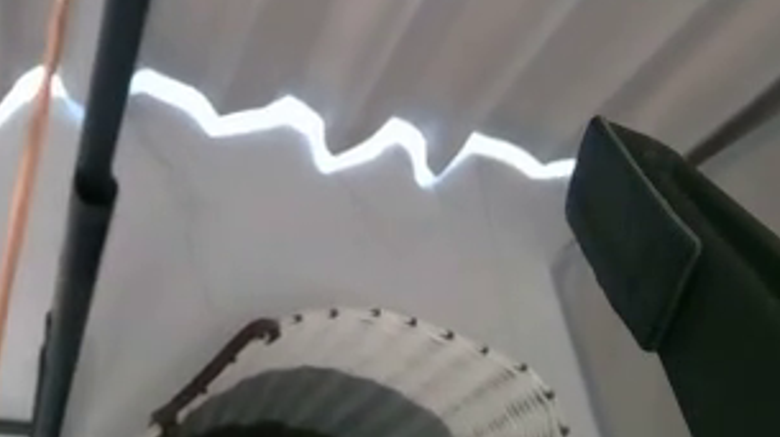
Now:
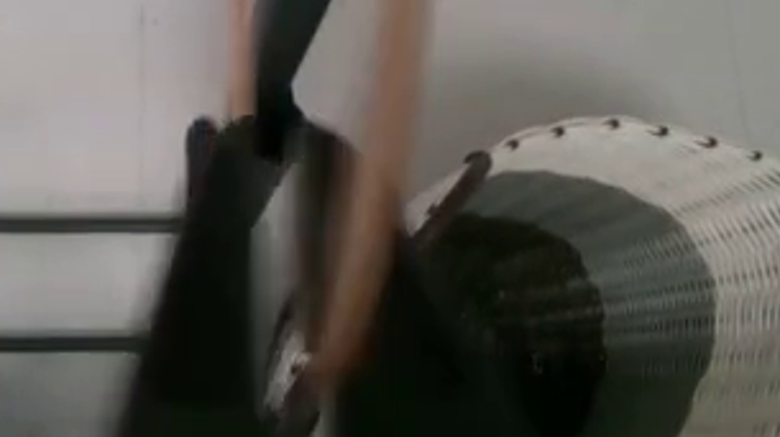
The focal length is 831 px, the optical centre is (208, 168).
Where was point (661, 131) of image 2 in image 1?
[412, 321]
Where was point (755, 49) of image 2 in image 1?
[527, 326]
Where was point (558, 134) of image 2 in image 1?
[333, 316]
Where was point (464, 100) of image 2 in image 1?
hidden
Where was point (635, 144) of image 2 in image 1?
[396, 335]
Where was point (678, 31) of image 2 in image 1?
[466, 306]
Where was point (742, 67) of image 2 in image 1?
[518, 340]
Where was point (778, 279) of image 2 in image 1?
out of view
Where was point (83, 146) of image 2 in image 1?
out of view
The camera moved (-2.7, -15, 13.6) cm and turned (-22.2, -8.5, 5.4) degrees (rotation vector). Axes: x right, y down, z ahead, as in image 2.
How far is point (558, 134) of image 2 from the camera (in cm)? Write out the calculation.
In image 1: (333, 316)
Lens distortion: small
With the camera's turn undone = (333, 316) rotated by (22.2, 8.5, -5.4) degrees = (465, -30)
Disparity in y = -30 - 134 = -164 px
Pixels from centre = -30 - 168 = -198 px
Depth = (focal length × move down - pixels from centre × move ahead) / disparity = (831 × (-15) - (-198) × 13.6) / (-164) = (-12465 - (-2692.8)) / (-164) = -9772.2 / (-164) = 59.6 cm
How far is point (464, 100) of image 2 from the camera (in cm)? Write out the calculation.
In image 1: hidden, so can't triangulate
Depth by eye ≈ 108.7 cm
